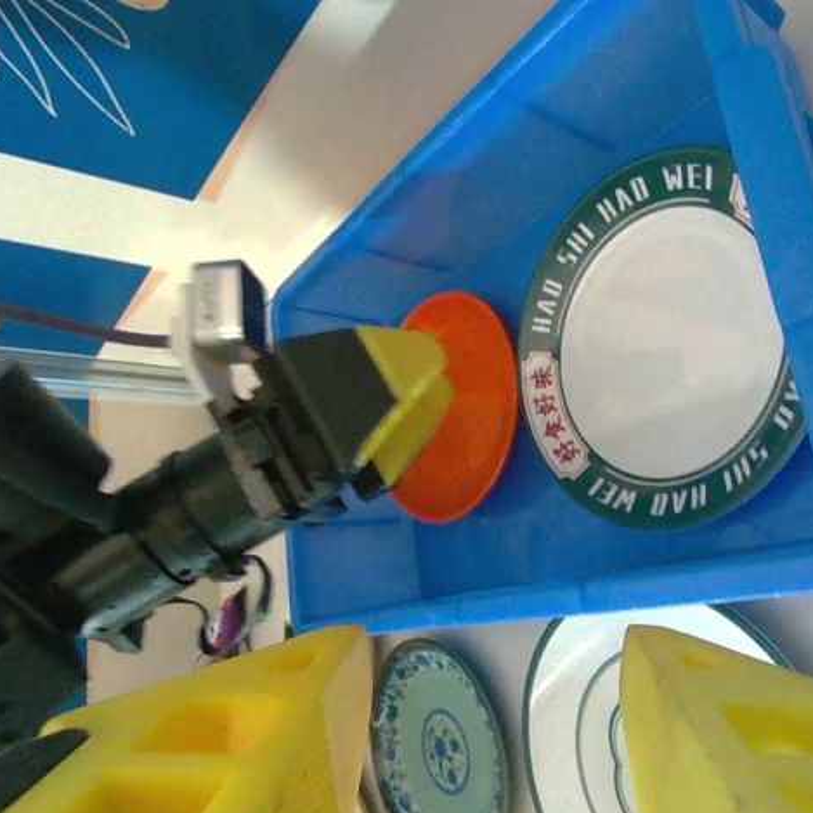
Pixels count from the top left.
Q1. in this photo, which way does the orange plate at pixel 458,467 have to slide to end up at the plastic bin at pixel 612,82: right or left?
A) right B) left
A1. A) right

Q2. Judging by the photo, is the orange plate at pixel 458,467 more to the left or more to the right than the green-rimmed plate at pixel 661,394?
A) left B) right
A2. A) left

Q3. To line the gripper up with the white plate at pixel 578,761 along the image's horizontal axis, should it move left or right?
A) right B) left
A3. A) right

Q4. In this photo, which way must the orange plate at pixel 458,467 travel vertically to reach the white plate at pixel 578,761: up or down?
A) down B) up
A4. A) down

